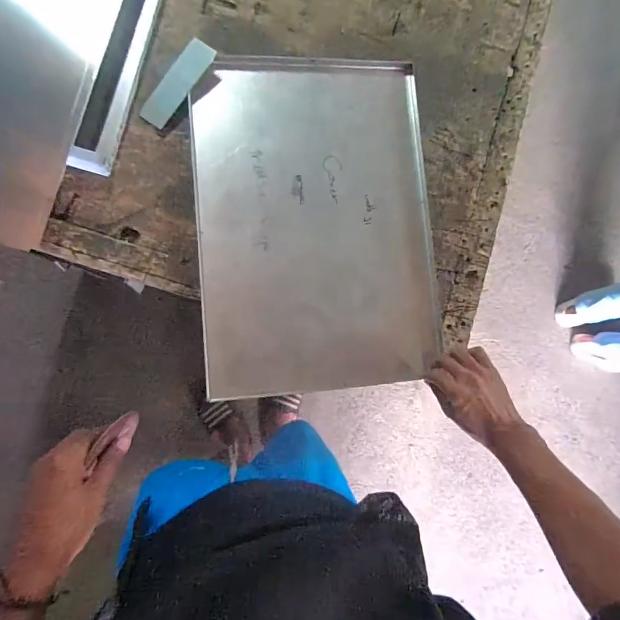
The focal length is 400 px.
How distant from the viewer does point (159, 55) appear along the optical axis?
0.59 metres

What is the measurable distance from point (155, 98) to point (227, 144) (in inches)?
4.77

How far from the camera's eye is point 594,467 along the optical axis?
148.4 centimetres

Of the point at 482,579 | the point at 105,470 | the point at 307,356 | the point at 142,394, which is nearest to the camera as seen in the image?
the point at 105,470

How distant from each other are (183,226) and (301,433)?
1.367 feet

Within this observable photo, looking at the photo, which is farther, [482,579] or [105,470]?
[482,579]

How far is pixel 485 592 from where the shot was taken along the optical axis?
4.698 ft

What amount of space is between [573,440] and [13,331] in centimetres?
204.5

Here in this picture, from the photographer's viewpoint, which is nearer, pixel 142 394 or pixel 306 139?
pixel 306 139

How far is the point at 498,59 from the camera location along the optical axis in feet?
2.20

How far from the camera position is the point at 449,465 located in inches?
56.04

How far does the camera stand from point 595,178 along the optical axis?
166.7 cm

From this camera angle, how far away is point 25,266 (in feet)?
4.26

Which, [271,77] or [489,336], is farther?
[489,336]

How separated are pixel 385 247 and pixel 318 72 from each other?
28.6 cm

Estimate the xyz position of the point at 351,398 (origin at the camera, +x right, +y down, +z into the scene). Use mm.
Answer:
(146, 312, 1403)

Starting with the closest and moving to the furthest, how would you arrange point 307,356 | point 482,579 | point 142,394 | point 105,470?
point 105,470, point 307,356, point 142,394, point 482,579

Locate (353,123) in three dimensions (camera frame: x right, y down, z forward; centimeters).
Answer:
(6.7, -28.9, 61.2)

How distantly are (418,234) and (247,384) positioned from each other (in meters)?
0.35

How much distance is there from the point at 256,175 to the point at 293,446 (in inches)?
17.38

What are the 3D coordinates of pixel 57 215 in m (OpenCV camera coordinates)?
(-0.341, -0.128, 0.535)

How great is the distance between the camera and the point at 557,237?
154.1 cm

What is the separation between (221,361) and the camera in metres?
0.56
